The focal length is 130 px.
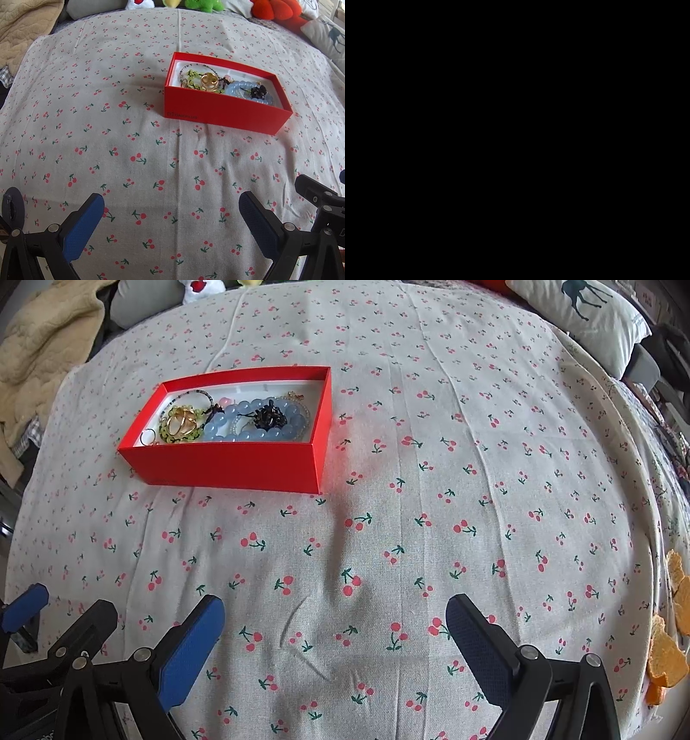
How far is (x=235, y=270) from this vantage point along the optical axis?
11.8 cm

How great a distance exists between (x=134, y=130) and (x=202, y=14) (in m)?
0.44

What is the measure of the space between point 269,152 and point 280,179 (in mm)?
42

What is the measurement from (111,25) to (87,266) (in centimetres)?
54.1

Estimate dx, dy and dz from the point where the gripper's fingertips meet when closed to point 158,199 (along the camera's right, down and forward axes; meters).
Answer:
(-0.016, 0.025, 0.034)

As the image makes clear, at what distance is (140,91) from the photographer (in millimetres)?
239

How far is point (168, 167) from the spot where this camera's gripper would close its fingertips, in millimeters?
55

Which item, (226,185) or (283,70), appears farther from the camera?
(283,70)

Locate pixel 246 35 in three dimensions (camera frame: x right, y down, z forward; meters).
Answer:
(0.219, -0.325, 0.350)

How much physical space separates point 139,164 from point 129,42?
0.32 meters

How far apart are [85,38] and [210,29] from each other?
0.37 m

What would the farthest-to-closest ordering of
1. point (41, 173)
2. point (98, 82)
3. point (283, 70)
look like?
point (283, 70) → point (98, 82) → point (41, 173)

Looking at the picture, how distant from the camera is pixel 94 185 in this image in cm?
16.8

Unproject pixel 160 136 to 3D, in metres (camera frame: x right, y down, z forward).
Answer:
(-0.016, -0.011, 0.202)

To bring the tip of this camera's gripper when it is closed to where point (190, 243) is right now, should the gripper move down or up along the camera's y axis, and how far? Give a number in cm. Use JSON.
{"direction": "down", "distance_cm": 6.6}

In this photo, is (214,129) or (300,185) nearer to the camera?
(300,185)

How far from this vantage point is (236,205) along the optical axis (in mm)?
163

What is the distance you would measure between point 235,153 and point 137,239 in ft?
0.52

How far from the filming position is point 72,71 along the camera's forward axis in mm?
281

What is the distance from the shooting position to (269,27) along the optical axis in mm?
475

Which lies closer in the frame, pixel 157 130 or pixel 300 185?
pixel 300 185

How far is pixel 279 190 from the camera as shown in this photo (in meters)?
0.17

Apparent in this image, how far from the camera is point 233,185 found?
17.7 centimetres

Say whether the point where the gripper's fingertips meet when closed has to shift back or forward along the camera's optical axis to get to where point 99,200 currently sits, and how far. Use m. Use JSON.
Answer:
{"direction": "back", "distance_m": 0.033}

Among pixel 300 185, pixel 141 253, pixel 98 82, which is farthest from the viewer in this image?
pixel 98 82

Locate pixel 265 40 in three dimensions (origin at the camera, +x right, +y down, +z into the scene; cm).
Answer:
(28.9, -32.5, 35.2)

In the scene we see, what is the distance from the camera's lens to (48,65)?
323mm
